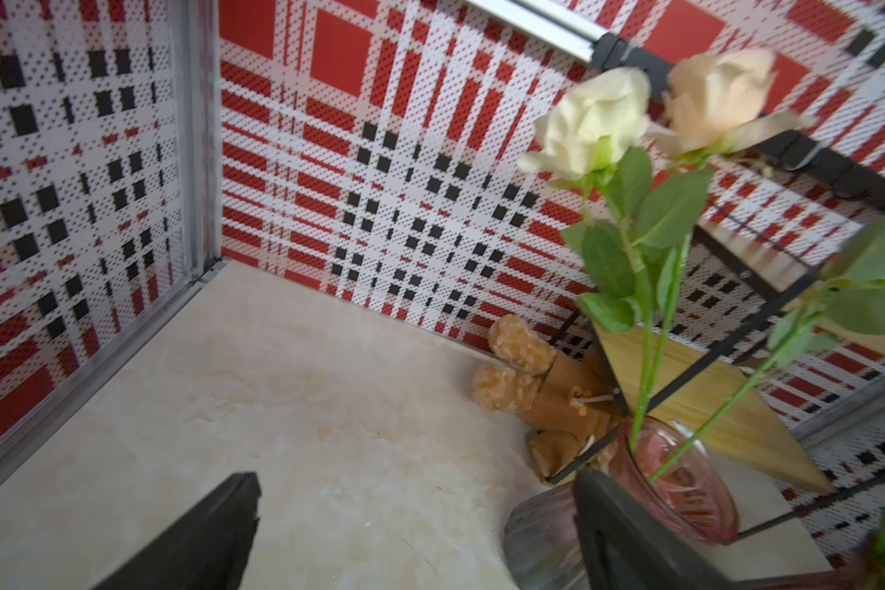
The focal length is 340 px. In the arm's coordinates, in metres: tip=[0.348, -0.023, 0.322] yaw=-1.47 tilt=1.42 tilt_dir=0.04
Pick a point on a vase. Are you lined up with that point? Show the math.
Vase: at (688, 500)
Where the gripper would land if lowered straight down: below the image
Gap right in the image ≈ 0.303 m
Gap up in the image ≈ 0.093 m
Image right, in the arm's axes = (cos(yaw), sin(yaw)) = (cos(-1.47), sin(-1.47)) = (0.101, -0.995)
Image up, in the arm's axes = (-sin(yaw), cos(yaw)) = (0.995, 0.101)
Move = gap right × image right + gap up × image up = 0.303 × (0.101, -0.995) + 0.093 × (0.995, 0.101) = (0.123, -0.292) m
Goal = tip + move = (0.348, -0.023) + (0.123, -0.292) = (0.471, -0.315) m
Distance to move = √(0.123² + (-0.292)²) = 0.317 m
Lined up (within 0.02 m)? 0.317 ≥ 0.02, so no
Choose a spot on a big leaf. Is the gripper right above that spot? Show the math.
Big leaf: at (668, 214)
Where the gripper would land if lowered straight down: below the image
Gap right in the image ≈ 0.143 m
Gap up in the image ≈ 0.148 m
Image right, in the arm's axes = (cos(yaw), sin(yaw)) = (cos(-1.47), sin(-1.47)) = (0.101, -0.995)
Image up, in the arm's axes = (-sin(yaw), cos(yaw)) = (0.995, 0.101)
Move = gap right × image right + gap up × image up = 0.143 × (0.101, -0.995) + 0.148 × (0.995, 0.101) = (0.162, -0.127) m
Goal = tip + move = (0.348, -0.023) + (0.162, -0.127) = (0.510, -0.150) m
Distance to move = √(0.162² + (-0.127)²) = 0.206 m
Lined up (within 0.02 m)? 0.206 ≥ 0.02, so no
